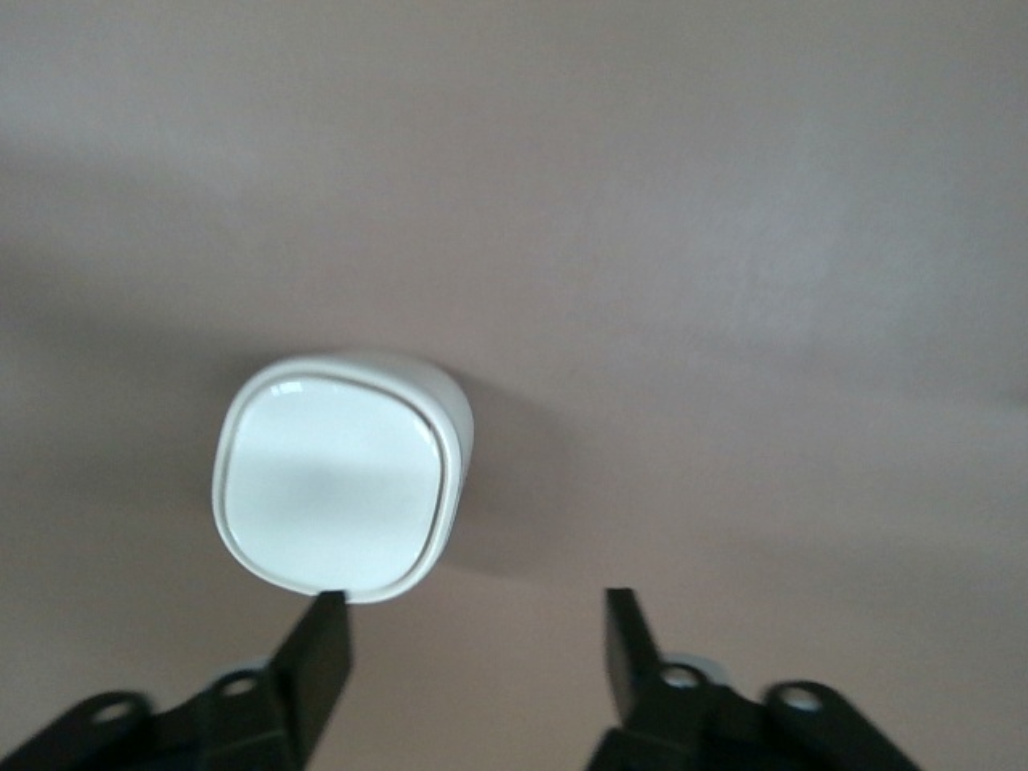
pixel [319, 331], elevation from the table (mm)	0
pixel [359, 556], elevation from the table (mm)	124
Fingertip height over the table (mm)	293
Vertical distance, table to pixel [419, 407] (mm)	129
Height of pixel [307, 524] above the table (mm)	126
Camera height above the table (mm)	438
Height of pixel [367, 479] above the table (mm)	127
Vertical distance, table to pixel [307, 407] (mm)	129
